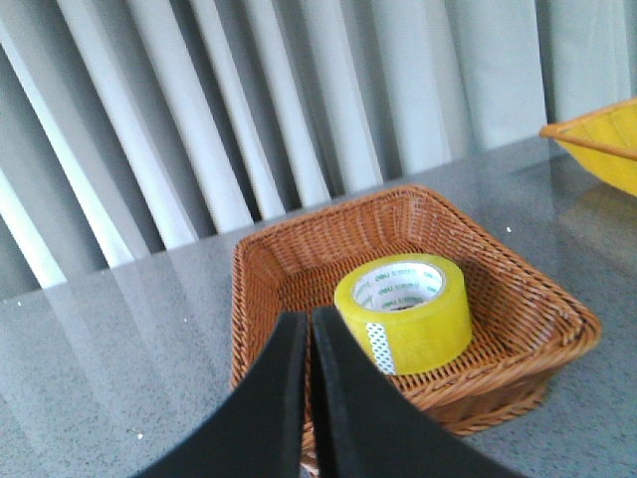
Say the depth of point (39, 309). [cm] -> 70.2 centimetres
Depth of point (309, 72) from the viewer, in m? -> 0.754 metres
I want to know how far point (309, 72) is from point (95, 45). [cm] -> 29.9 centimetres
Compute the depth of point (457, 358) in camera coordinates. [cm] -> 38.3 centimetres
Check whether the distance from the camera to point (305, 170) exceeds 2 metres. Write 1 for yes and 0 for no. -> 0
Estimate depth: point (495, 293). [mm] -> 405 millimetres
